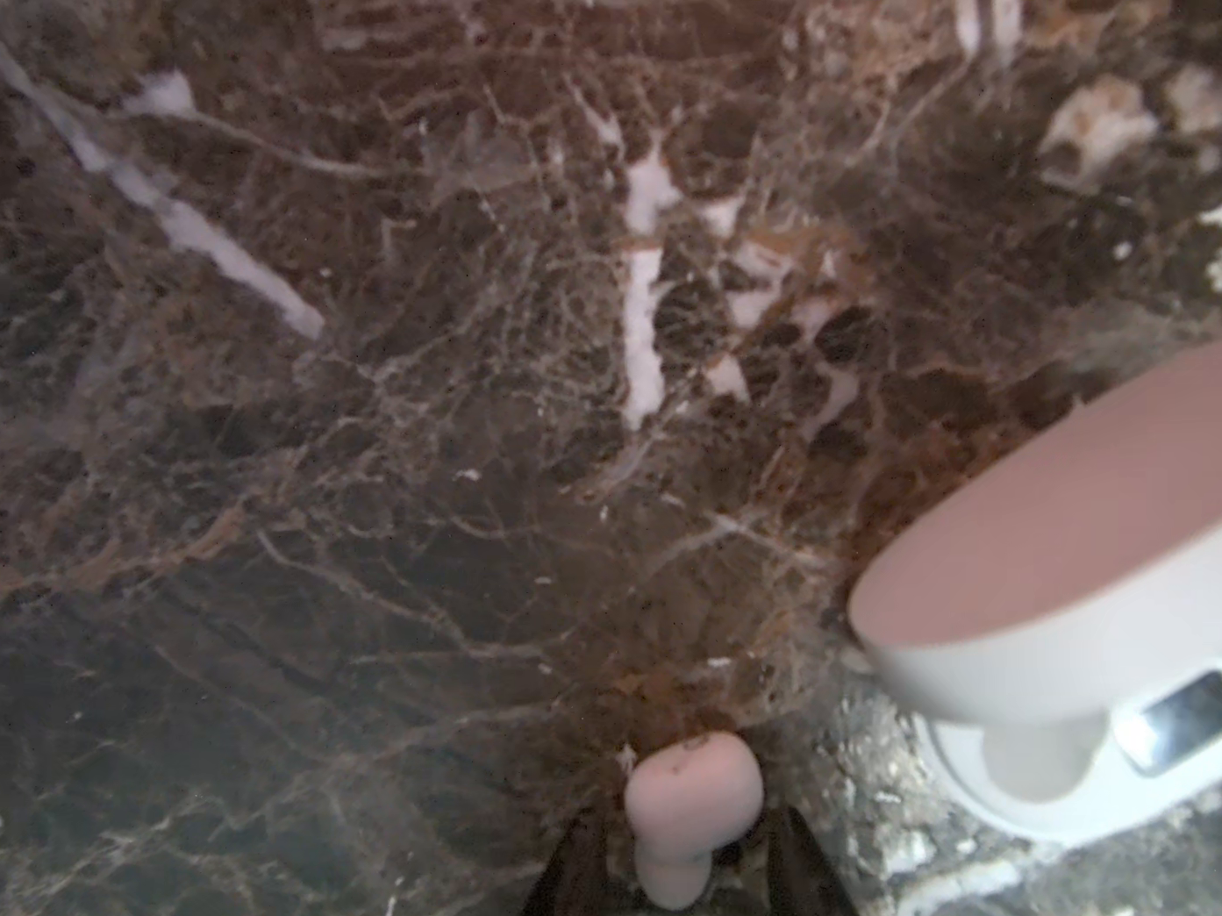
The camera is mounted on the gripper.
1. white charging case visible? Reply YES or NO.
YES
